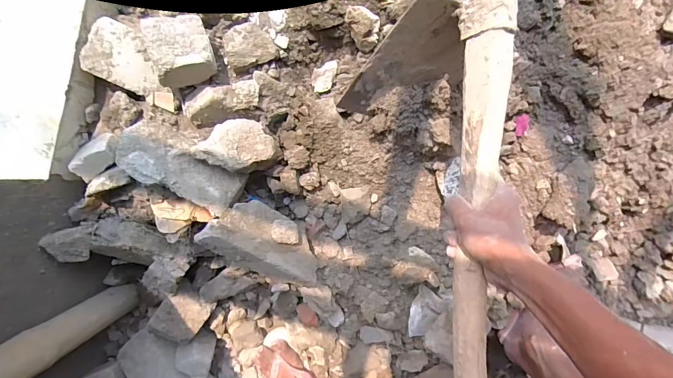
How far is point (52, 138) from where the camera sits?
60.0 centimetres

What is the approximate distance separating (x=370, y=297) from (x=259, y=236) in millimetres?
265

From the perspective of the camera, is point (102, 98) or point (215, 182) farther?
point (102, 98)

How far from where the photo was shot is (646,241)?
765 mm

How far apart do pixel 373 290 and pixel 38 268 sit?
621 millimetres

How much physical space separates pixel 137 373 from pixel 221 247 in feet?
1.55

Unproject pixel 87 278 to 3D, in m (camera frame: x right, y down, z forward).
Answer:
(-0.538, 0.194, 0.756)

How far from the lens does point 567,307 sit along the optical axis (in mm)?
293

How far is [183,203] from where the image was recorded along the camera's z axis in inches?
25.69

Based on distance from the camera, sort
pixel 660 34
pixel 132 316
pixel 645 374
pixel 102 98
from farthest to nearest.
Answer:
pixel 132 316 > pixel 102 98 > pixel 660 34 > pixel 645 374

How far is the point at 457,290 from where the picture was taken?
40.7 cm

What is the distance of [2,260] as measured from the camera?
1.816ft

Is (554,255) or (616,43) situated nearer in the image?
(616,43)

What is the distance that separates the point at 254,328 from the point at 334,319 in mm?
191

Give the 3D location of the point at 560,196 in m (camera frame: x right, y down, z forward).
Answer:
(0.397, 0.013, 0.620)

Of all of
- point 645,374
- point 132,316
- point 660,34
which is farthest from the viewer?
point 132,316

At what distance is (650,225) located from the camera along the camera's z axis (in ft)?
2.44

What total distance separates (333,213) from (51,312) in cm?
57.6

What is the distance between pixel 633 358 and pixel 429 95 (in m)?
0.41

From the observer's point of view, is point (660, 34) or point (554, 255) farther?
point (554, 255)

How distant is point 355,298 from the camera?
720 millimetres

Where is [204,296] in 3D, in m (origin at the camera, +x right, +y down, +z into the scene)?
(-0.287, 0.232, 0.757)

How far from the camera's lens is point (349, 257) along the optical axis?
704 millimetres
